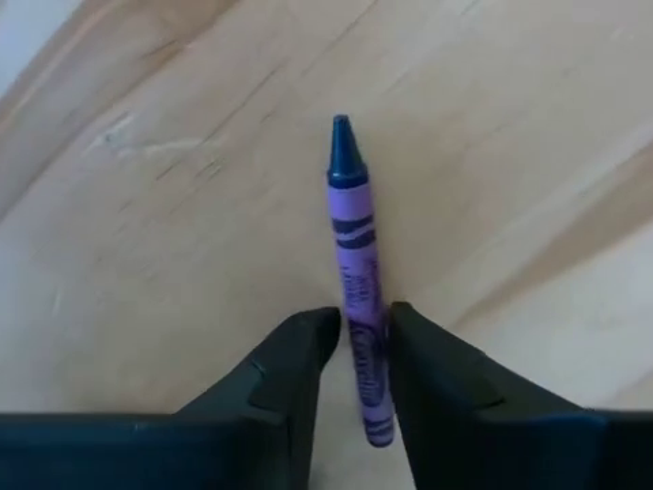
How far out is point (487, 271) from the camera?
94 millimetres

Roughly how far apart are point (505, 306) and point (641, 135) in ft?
0.141

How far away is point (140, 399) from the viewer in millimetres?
97

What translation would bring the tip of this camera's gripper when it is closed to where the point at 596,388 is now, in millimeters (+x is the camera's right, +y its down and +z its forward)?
(68, 20, 14)

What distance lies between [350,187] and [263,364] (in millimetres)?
32

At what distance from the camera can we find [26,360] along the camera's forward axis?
0.087 metres

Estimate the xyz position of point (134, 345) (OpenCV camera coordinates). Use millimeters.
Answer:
(-40, 21, 90)

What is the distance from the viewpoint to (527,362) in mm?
112

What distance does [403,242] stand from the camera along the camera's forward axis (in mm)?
86

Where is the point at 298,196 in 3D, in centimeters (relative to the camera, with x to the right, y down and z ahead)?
(-0.5, -0.8, 7.7)

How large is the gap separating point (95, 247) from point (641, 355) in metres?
0.136

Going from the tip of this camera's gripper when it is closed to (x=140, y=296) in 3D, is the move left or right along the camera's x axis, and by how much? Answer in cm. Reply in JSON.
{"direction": "left", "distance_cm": 4.3}

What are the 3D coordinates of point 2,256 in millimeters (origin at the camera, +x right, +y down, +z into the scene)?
(-57, 2, 75)

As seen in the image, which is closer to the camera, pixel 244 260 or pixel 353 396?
pixel 244 260

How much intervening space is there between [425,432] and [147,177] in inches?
2.53

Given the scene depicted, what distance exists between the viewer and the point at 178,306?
8.6 cm

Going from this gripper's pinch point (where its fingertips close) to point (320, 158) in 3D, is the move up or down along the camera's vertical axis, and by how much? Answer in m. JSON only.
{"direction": "up", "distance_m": 0.034}

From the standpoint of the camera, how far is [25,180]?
0.069 m

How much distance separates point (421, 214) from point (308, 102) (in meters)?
0.030

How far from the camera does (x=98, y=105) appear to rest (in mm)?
66

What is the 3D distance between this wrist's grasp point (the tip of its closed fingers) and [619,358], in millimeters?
73

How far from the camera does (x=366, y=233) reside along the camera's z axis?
0.261 ft

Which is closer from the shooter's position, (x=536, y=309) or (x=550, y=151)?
(x=550, y=151)

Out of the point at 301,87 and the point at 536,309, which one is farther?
the point at 536,309
